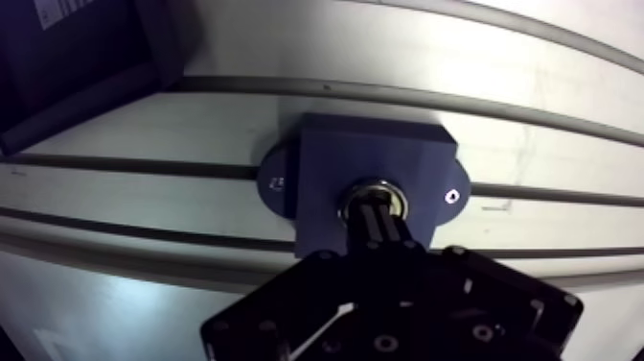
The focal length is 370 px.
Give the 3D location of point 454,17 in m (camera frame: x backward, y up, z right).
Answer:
(-0.157, 0.082, 0.072)

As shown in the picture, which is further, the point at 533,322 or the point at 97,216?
the point at 97,216

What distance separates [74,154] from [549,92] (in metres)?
0.29

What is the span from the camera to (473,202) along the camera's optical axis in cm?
20.8

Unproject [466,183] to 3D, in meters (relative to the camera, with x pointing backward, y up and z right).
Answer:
(-0.192, 0.000, 0.088)

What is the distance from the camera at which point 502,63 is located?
166 millimetres

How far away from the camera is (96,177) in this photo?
206 mm

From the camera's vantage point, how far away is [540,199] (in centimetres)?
20.7

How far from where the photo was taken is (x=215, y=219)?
0.717 feet

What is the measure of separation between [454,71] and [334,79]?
62 mm

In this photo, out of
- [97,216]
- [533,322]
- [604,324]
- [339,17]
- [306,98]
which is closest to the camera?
[533,322]

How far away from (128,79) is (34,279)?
22.0 centimetres

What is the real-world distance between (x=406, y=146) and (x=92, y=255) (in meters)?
0.23

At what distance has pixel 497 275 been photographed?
11.4cm

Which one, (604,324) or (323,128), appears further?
(604,324)

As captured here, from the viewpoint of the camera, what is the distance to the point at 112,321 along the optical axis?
258 millimetres

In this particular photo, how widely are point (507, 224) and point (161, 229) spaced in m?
0.23

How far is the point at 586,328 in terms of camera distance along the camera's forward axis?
26.3cm

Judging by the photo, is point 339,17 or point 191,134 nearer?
point 339,17

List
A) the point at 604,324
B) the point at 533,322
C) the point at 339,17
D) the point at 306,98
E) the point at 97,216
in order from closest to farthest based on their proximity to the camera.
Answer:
the point at 533,322 → the point at 339,17 → the point at 306,98 → the point at 97,216 → the point at 604,324

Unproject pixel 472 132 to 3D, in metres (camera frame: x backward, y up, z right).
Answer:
(-0.186, 0.029, 0.090)

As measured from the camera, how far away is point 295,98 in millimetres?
181

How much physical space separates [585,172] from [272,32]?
21.5cm
